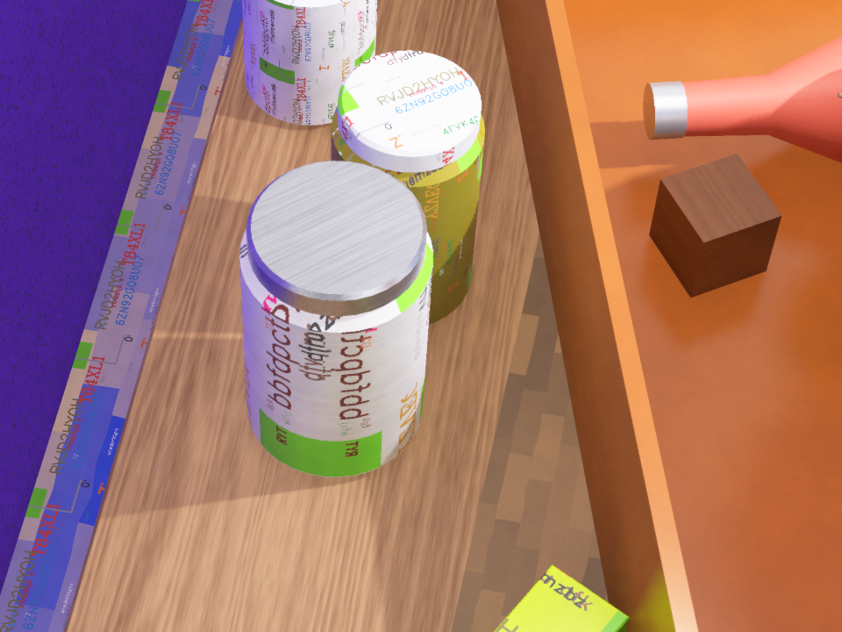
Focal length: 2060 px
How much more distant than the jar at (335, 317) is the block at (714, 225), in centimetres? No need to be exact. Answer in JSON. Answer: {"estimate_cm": 14}
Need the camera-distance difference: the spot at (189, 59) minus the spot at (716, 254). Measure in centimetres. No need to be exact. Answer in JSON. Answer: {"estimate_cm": 101}
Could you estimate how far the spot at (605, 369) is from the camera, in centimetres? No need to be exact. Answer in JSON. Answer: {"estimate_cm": 93}
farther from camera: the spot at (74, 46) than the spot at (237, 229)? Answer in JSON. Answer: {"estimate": true}
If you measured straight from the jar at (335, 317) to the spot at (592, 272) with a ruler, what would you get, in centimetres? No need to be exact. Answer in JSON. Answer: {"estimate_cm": 13}
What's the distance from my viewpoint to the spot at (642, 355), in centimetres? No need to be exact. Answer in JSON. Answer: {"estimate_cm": 104}
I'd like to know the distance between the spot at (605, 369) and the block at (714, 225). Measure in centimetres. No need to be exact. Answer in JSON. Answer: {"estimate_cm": 14}
